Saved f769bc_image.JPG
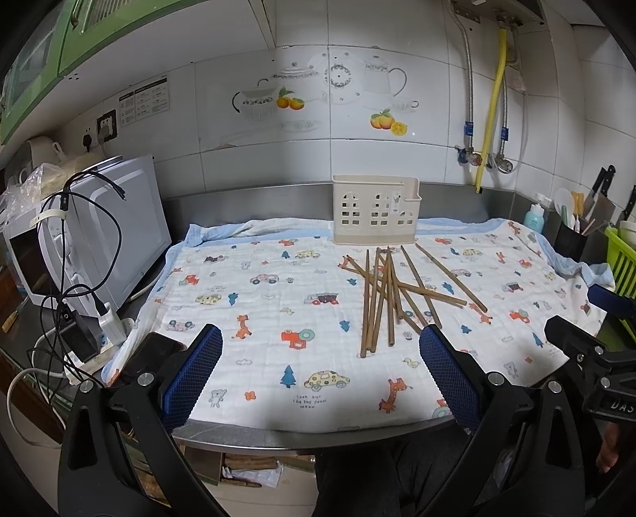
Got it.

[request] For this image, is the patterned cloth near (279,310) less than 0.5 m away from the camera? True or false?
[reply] true
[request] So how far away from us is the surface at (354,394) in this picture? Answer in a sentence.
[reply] The surface at (354,394) sits about 0.243 m away.
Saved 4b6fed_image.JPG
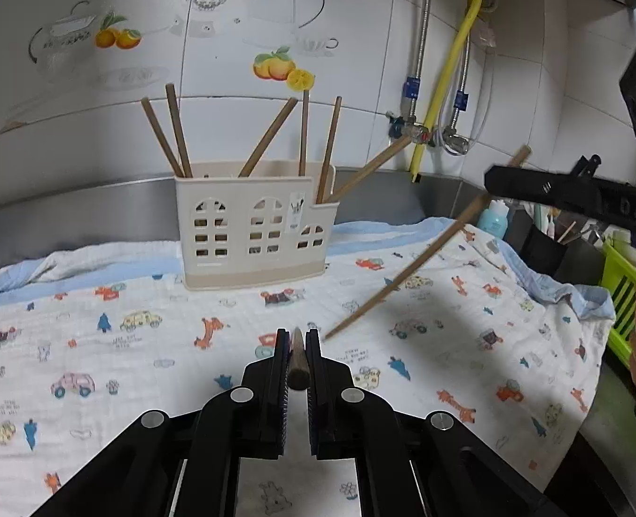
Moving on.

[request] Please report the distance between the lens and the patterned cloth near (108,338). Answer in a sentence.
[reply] It's 0.240 m away.
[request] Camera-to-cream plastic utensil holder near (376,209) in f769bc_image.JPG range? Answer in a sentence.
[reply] The camera is 0.499 m from the cream plastic utensil holder near (376,209) in f769bc_image.JPG.
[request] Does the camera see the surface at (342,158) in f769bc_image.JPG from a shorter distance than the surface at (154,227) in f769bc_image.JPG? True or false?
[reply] false
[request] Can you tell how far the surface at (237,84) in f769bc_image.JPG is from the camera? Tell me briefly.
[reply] About 0.453 m.
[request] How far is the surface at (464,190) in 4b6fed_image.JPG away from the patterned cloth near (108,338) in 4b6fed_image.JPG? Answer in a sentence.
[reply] My estimate is 0.768 m.
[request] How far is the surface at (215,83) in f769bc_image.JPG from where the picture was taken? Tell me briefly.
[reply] 0.441 m.
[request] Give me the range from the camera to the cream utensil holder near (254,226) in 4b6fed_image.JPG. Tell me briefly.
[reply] About 0.316 m from the camera.
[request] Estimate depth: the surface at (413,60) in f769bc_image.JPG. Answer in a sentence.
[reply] It's about 0.444 m away.
